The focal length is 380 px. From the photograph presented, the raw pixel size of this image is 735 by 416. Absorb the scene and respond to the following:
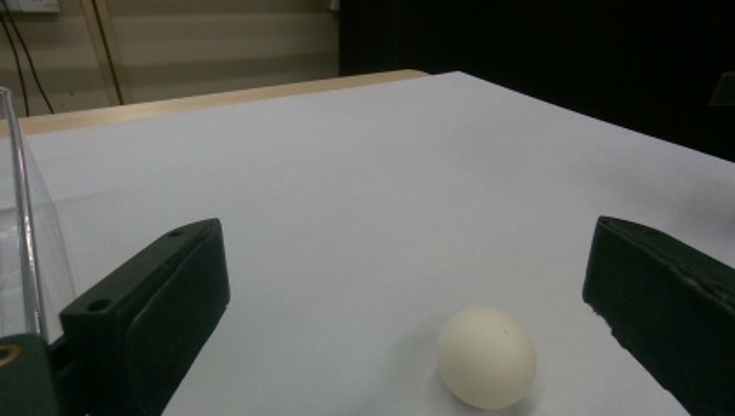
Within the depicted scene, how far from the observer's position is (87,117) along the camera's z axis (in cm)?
39.4

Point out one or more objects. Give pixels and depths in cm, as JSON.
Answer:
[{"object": "egg", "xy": [484, 357], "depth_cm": 14.2}]

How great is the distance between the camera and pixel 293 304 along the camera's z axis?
196 millimetres

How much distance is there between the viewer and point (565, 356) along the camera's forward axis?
0.187 metres

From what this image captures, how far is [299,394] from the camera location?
15.7cm

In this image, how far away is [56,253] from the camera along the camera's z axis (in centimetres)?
20.2

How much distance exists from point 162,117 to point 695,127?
0.872 m

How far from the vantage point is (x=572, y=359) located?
0.609 ft

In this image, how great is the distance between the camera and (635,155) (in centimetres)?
41.5

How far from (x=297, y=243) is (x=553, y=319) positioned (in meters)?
0.154

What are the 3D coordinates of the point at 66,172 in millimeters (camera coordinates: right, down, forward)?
(-218, -26, 271)

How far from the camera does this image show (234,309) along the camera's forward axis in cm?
18.9

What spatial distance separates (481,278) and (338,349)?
3.91 inches

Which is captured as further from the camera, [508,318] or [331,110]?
[331,110]

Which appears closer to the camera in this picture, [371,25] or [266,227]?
[266,227]

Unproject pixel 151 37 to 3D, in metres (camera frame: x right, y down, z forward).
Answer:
(-0.742, -0.588, 1.281)

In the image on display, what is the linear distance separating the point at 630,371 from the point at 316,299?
0.160 m

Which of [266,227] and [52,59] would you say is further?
[52,59]
